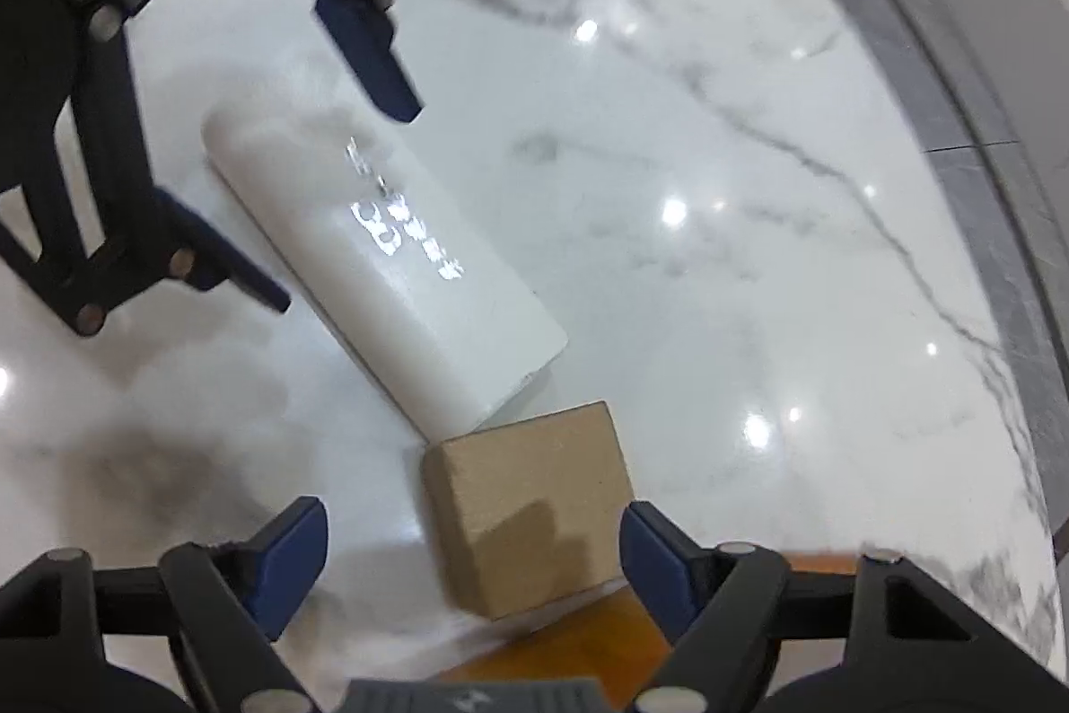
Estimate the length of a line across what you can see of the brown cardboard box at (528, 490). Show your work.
Actual span ≈ 5.3 cm
Opposite edges: (512, 424), (555, 599)
Apparent span = sqrt((555 - 512)^2 + (599 - 424)^2) = 180 px
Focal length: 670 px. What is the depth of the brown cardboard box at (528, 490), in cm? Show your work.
Distance = focal length * actual span / apparent span = 670 * 5.3 / 180 = 19.7 cm
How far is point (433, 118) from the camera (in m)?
0.270
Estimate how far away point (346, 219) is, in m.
0.216
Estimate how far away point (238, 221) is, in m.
0.242
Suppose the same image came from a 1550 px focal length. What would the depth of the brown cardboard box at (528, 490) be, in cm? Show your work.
Distance = focal length * actual span / apparent span = 1550 * 5.3 / 180 = 45.6 cm
